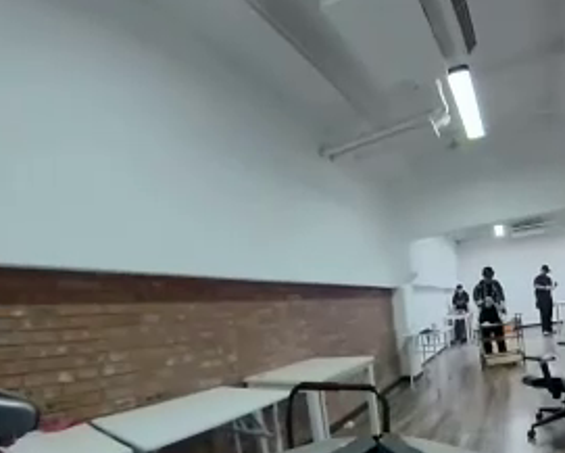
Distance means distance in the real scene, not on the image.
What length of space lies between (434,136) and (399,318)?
2.489m

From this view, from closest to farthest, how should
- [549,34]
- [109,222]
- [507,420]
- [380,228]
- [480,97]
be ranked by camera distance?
[109,222], [507,420], [549,34], [480,97], [380,228]

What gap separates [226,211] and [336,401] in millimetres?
1983

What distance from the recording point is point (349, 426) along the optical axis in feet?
8.305

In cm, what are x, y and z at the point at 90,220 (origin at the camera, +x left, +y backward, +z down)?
(89.2, -145.6, -5.1)

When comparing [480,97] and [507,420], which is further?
[480,97]

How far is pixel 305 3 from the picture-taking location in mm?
2139

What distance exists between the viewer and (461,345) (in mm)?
5345

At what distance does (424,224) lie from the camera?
400.1 cm

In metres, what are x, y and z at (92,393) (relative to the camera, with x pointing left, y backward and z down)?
(0.930, -1.320, 0.720)

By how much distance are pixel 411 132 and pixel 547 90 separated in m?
1.784

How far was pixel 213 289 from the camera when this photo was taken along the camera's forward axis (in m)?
2.026

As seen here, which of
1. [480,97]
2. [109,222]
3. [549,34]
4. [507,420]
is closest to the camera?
[109,222]

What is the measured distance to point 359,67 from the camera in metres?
2.728

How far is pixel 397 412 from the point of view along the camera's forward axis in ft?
8.725

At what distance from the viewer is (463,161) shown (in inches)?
147.00

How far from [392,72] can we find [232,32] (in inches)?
46.17

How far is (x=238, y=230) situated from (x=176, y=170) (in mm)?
547

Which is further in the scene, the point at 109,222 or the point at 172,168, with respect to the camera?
the point at 172,168

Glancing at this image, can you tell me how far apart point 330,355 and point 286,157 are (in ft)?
5.981

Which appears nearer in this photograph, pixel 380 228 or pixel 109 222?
pixel 109 222

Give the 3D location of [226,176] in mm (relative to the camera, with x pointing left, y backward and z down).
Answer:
(374, -2169, -332)

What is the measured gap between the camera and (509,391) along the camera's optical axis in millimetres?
2440
